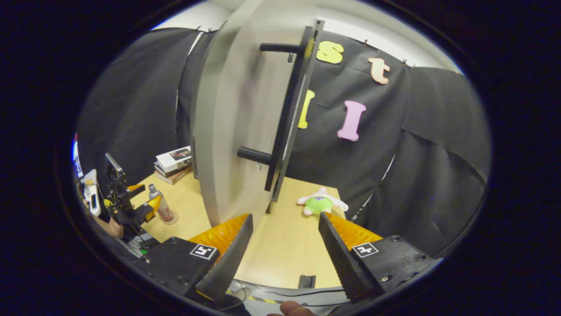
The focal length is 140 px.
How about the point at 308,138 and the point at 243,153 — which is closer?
the point at 243,153

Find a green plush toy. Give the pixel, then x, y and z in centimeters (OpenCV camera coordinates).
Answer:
(320, 204), at (18.8, 23.6, 63.8)

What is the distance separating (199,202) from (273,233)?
354 mm

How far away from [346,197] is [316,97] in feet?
2.96

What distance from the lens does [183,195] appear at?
52.8cm

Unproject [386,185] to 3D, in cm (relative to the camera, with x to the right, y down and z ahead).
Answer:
(80.1, 20.6, 83.8)

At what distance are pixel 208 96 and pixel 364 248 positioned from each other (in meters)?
0.15

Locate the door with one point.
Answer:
(236, 127)

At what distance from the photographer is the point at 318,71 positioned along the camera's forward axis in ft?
2.44

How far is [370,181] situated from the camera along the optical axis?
95.2 cm

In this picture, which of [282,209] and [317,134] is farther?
[317,134]

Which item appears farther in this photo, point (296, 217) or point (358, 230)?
point (296, 217)

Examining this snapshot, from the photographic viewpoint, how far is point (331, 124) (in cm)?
85.3

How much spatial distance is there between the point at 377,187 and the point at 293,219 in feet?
2.65

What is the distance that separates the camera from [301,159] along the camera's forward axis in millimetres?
977

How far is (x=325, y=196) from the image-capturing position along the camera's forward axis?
2.218 ft

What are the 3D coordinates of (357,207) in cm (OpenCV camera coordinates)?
(68.7, 47.3, 107.3)

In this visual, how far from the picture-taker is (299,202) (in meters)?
0.69

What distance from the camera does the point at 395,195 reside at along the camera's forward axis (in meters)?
0.73
